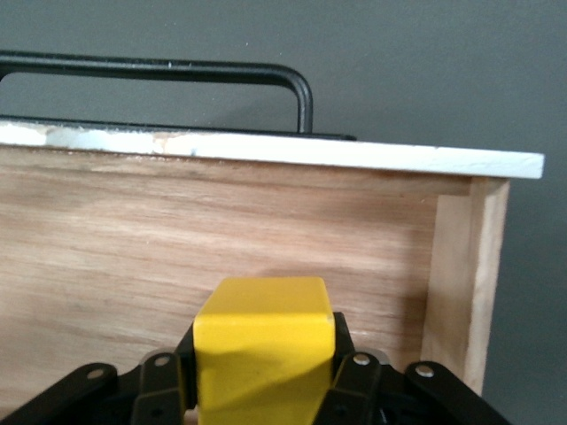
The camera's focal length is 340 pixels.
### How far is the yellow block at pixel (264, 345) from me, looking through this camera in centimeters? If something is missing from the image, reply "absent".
12.1

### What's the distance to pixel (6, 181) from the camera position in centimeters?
19.5

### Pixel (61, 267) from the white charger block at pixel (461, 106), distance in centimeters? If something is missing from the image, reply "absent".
absent

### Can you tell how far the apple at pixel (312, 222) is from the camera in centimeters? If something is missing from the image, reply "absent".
absent

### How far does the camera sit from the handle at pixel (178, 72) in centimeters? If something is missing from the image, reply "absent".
15.5

